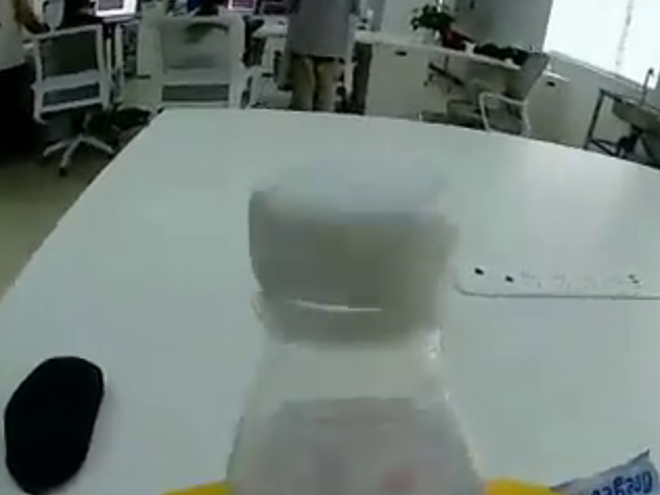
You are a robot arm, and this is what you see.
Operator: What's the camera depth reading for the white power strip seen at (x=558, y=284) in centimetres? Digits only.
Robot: 44
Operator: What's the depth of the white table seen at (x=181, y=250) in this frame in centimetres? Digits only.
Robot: 43
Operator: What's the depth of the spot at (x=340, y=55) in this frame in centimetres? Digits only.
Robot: 260
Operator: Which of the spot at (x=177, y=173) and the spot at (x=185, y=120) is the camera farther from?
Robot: spot at (x=185, y=120)
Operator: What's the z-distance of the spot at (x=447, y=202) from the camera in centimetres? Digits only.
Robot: 58
